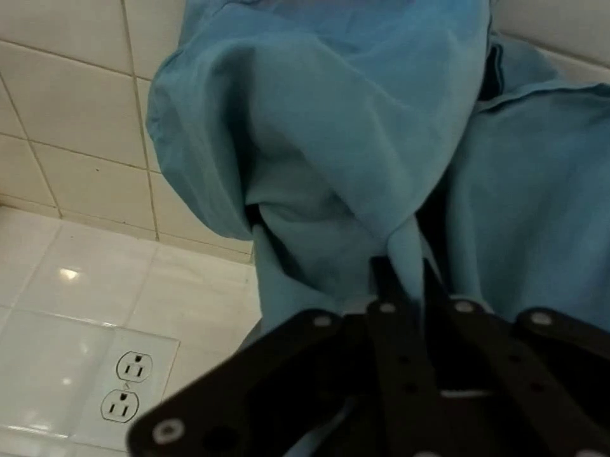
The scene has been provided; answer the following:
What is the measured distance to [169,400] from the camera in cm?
9.3

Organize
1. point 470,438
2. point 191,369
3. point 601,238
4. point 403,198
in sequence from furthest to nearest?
point 191,369 > point 601,238 > point 403,198 > point 470,438

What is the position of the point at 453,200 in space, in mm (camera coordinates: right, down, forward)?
(57, -11, 177)

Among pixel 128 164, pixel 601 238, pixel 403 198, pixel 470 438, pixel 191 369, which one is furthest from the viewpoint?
pixel 191 369

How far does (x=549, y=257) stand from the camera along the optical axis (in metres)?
0.180

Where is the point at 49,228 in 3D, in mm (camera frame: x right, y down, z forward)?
(-296, 0, 550)

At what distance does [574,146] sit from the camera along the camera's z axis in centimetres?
19.5

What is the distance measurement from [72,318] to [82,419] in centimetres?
10.6

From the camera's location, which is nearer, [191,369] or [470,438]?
[470,438]

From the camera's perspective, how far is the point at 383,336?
0.107m

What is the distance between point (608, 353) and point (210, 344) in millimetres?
456

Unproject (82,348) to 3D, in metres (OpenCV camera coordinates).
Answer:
(-0.228, 0.123, 0.485)

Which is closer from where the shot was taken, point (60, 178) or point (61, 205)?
point (60, 178)

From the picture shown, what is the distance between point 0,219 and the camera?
0.544m

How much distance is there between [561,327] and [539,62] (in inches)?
7.11

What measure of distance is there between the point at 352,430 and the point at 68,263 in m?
0.522

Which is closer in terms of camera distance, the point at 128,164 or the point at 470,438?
the point at 470,438

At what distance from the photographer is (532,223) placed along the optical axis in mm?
189

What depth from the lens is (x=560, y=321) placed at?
117 mm

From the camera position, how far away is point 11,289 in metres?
0.505

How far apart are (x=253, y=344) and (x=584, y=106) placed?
0.177m

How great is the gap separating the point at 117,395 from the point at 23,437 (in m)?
0.084

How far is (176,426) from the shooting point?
8.5cm
